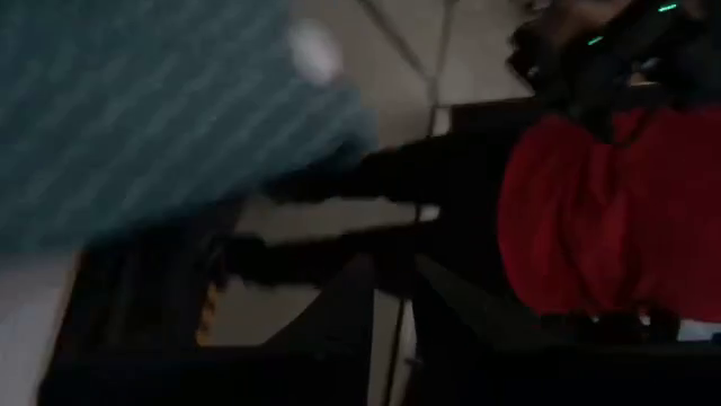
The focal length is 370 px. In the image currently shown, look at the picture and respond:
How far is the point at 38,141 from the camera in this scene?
0.377ft

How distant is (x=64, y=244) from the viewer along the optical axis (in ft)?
0.403

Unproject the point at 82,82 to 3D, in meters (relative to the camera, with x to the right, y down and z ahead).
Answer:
(-0.095, -0.042, 0.122)

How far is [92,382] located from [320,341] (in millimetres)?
30

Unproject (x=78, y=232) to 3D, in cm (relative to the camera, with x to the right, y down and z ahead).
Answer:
(-9.9, 0.9, 12.5)

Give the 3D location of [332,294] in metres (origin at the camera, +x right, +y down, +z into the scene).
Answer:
(-0.006, 0.018, 0.076)

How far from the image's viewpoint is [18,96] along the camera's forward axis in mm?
110

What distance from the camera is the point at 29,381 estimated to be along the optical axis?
0.118 metres

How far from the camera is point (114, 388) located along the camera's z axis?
3.5 centimetres

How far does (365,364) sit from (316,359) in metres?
0.039

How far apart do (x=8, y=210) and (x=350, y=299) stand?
0.373 feet

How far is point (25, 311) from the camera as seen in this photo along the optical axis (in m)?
0.116

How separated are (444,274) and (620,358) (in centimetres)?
5.3

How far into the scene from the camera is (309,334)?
6.0 centimetres

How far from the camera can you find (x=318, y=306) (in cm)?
7.0

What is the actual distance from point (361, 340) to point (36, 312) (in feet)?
0.398

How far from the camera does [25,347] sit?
0.116m

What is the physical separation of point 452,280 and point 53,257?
0.129 metres
